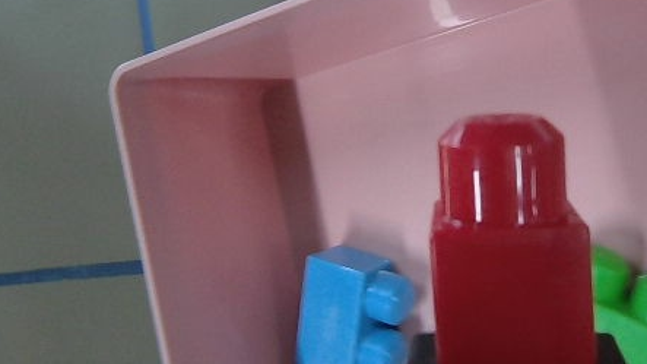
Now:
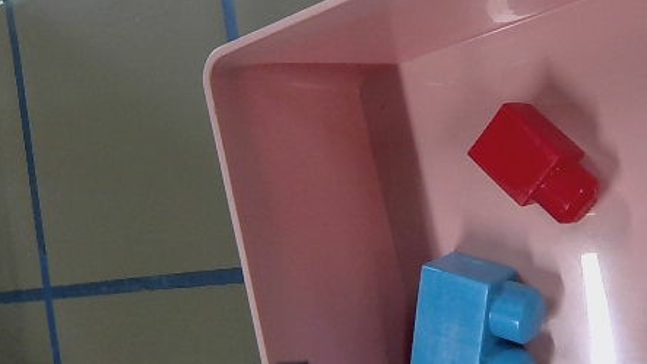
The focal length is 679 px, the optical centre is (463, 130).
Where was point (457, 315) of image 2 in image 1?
[337, 300]
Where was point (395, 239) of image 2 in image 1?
[290, 234]
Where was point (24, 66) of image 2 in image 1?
out of view
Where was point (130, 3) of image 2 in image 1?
[54, 13]
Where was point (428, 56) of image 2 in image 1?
[321, 73]
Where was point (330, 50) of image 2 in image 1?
[227, 69]
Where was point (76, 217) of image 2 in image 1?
out of view
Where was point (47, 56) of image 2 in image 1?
out of view
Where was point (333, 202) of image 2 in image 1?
[232, 201]
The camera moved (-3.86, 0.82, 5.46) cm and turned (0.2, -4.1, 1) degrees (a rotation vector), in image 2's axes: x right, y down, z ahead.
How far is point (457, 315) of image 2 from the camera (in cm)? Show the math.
Match in image 1: (337, 300)
Lens distortion: small
Without the rotation = (337, 300) rotated by (-0.2, 4.1, -1) degrees = (390, 302)
Shift in x = 390 - 457 = -67 px
Pixels from centre = 390 - 463 = -73 px
Depth = (focal length · move right - pixels from centre · move ahead) / shift = (679 · (-3.86) - (-73) · 5.46) / (-67) = (-2620.94 - (-398.58)) / (-67) = -2222.36 / (-67) = 33.2 cm
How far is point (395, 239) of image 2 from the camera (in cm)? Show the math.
Match in image 1: (290, 234)
Lens distortion: small
Without the rotation = (290, 234) rotated by (-0.2, 4.1, -1) degrees = (343, 237)
Shift in x = 343 - 395 = -52 px
Pixels from centre = 343 - 463 = -120 px
Depth = (focal length · move right - pixels from centre · move ahead) / shift = (679 · (-3.86) - (-120) · 5.46) / (-52) = (-2620.94 - (-655.2)) / (-52) = -1965.74 / (-52) = 37.8 cm
